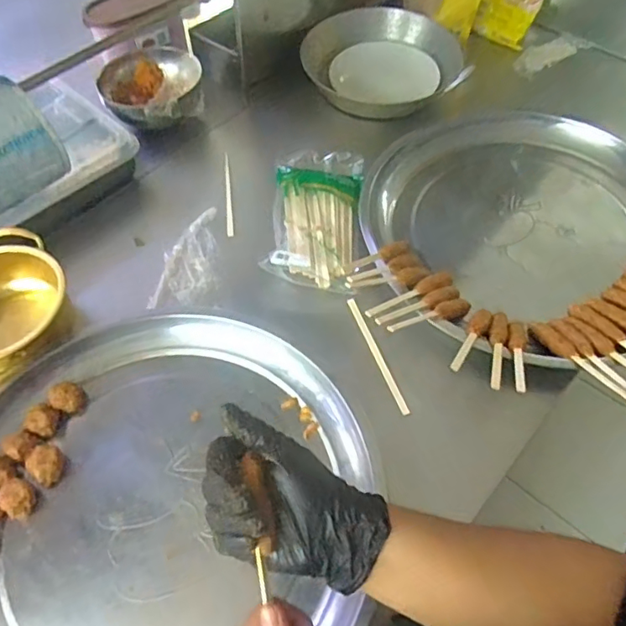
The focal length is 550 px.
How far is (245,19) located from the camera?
2.962 feet

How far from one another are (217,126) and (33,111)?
23.64 inches

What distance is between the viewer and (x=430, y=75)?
99.7cm

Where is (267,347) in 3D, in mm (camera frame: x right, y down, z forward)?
(-57, 43, 678)

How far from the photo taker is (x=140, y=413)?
66.8 cm

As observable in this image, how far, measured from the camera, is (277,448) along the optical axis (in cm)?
37.8

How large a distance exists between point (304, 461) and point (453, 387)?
0.344m

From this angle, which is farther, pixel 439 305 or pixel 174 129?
pixel 174 129

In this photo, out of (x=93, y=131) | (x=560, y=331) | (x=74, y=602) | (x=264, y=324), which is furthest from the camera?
(x=93, y=131)

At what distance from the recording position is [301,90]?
97.1cm

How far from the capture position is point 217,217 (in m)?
0.839

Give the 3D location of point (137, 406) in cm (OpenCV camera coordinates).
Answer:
(-21.7, 11.5, 67.2)

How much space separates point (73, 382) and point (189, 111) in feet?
1.636

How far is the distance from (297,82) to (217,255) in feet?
1.249

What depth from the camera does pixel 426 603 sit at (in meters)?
0.373

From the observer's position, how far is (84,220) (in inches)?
32.92

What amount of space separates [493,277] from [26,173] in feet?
2.091

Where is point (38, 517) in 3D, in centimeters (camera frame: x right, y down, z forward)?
(-30.2, 22.5, 60.0)

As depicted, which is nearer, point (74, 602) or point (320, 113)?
point (74, 602)

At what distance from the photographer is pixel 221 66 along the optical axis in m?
1.040

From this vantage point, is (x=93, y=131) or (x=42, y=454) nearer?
(x=42, y=454)

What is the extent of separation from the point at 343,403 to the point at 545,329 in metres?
0.283

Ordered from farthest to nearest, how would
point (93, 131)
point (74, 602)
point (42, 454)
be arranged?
1. point (93, 131)
2. point (42, 454)
3. point (74, 602)
